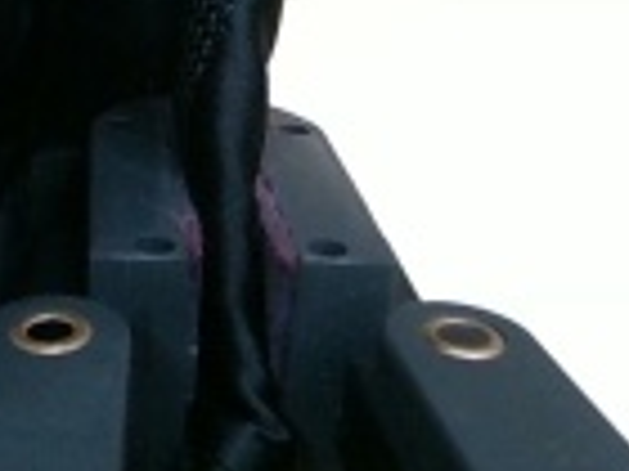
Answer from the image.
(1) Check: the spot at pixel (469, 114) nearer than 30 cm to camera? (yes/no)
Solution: yes
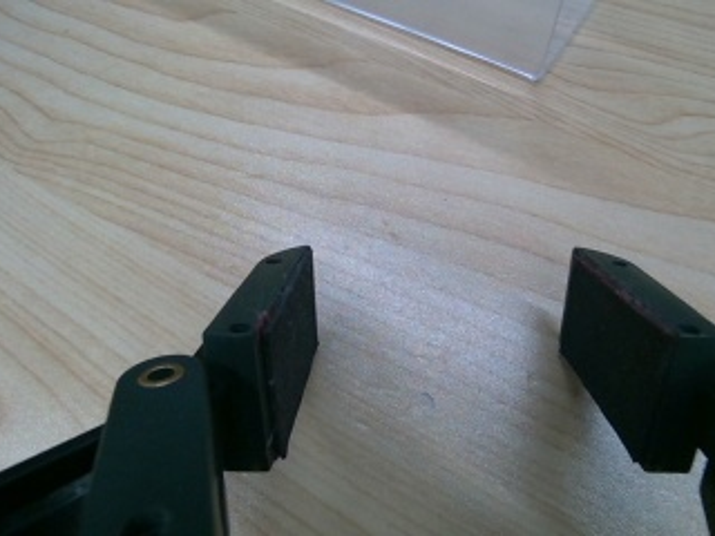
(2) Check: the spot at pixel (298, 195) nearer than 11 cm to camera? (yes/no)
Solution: no
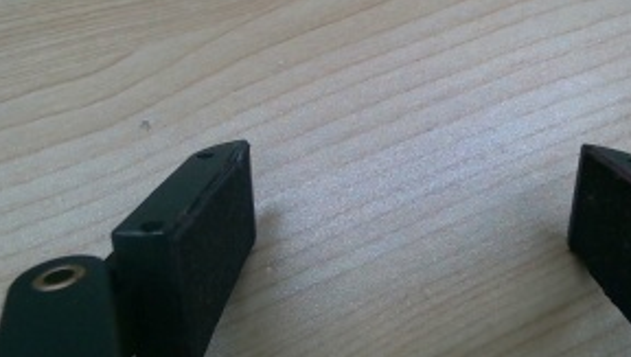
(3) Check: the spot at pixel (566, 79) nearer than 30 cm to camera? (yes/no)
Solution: yes
